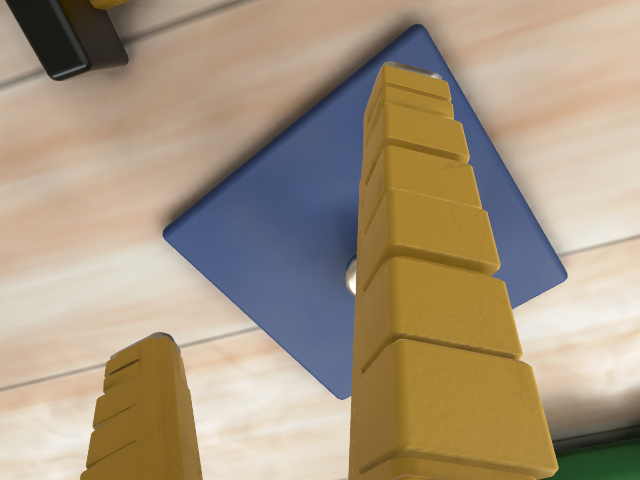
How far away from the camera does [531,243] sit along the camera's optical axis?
17.5cm

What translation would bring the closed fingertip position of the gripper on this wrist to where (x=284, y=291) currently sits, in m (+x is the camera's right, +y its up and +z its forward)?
(-0.021, -0.002, 0.047)

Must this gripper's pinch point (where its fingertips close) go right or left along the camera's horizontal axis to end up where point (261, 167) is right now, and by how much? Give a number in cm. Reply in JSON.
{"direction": "left", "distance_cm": 2.8}

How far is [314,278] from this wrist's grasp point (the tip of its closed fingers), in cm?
4.5

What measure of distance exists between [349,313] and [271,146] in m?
0.088

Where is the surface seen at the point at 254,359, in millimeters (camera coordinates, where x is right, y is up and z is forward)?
(-36, -66, 217)

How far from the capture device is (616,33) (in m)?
0.144

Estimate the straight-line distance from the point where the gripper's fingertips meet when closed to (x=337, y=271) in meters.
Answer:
0.043

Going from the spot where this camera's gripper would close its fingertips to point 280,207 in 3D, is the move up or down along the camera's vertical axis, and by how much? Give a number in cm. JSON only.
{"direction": "up", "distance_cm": 3.6}

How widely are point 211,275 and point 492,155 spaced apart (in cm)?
13.2

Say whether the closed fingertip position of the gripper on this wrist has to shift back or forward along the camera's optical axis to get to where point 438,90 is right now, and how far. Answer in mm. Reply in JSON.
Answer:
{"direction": "back", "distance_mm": 51}

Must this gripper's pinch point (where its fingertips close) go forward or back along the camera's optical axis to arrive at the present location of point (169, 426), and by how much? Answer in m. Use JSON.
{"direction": "back", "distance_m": 0.037}

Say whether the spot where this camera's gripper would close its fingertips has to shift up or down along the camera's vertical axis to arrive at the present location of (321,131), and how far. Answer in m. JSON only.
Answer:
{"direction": "up", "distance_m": 0.064}

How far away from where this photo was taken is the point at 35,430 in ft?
0.801

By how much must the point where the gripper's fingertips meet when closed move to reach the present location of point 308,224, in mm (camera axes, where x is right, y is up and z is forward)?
(-9, 29, 31)

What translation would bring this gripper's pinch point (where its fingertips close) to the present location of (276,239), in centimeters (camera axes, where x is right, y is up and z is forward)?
(-2.4, 2.2, 3.4)

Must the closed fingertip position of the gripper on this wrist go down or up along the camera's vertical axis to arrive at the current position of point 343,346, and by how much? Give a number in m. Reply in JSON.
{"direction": "down", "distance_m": 0.033}

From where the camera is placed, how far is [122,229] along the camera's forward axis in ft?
0.592

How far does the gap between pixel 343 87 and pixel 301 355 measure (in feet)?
0.434

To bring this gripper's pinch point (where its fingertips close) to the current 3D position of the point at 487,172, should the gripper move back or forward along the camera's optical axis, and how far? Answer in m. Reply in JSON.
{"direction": "forward", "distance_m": 0.020}
